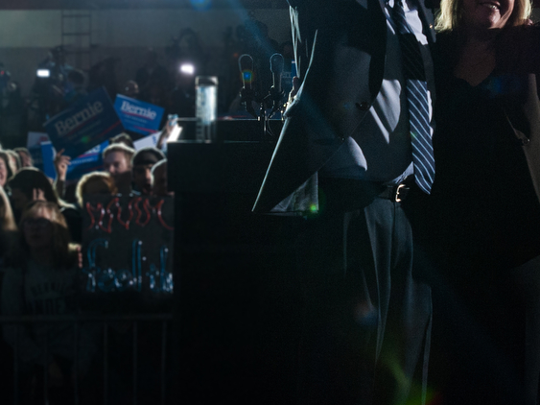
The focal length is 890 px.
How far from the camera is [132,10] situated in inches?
664

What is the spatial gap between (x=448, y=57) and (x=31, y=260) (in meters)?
3.09

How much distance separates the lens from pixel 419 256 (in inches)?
89.9

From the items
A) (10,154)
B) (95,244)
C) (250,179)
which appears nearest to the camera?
(250,179)

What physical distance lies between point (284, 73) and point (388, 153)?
109cm

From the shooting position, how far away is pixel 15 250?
4.90 m

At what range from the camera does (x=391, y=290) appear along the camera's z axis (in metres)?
2.21

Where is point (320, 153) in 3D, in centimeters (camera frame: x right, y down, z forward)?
(12, -12, 213)

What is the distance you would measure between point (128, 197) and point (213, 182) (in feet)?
7.82

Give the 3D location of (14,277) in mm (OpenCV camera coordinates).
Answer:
(-1339, 392, 4688)

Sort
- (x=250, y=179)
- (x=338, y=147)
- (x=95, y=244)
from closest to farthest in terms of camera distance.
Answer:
(x=338, y=147) < (x=250, y=179) < (x=95, y=244)

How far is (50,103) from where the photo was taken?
14.0 metres

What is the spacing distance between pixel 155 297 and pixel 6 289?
86 centimetres

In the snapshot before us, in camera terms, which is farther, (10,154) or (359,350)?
(10,154)

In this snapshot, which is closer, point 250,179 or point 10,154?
point 250,179

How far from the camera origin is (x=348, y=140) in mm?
2167

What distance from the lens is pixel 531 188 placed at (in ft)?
7.26

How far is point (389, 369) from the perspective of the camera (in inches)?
87.1

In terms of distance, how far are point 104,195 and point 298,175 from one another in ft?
12.6

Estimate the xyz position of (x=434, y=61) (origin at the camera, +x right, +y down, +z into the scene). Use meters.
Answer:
(0.43, -0.37, 2.33)

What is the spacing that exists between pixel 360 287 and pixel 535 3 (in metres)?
1.13

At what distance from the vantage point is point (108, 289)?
14.8 ft
